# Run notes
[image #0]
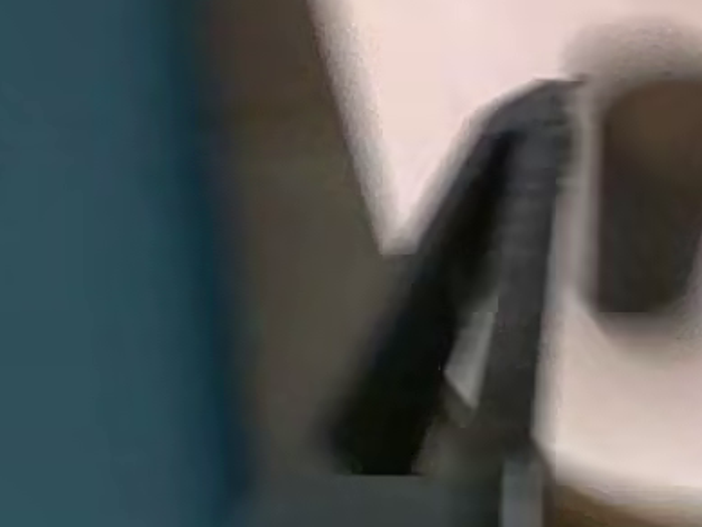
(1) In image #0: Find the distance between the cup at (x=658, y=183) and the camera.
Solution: 46.2 centimeters.
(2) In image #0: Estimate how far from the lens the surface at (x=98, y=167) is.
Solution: 106.7 centimeters.
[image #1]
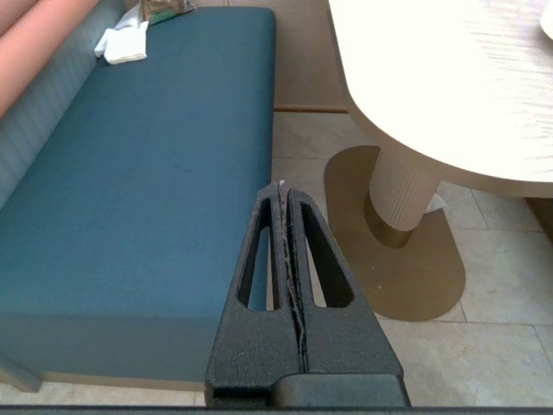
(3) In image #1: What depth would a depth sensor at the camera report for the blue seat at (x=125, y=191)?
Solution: 72.1 centimeters.
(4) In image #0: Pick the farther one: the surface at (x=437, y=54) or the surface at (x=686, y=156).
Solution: The surface at (x=437, y=54).
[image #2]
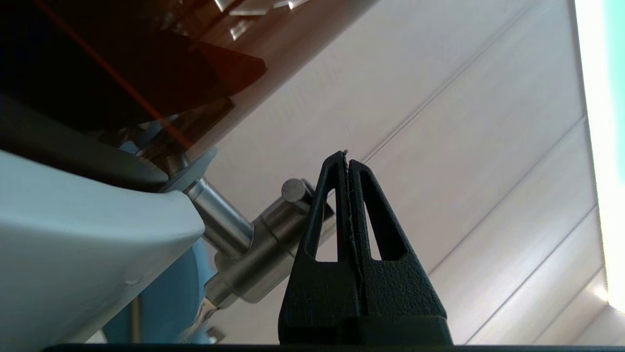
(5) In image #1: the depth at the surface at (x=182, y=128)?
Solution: 85.3 centimeters.
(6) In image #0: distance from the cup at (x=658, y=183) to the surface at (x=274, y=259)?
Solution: 115.1 centimeters.
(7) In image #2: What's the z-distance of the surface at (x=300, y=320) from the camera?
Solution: 7.2 centimeters.
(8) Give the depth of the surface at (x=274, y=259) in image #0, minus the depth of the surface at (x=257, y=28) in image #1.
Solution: 41.0 centimeters.
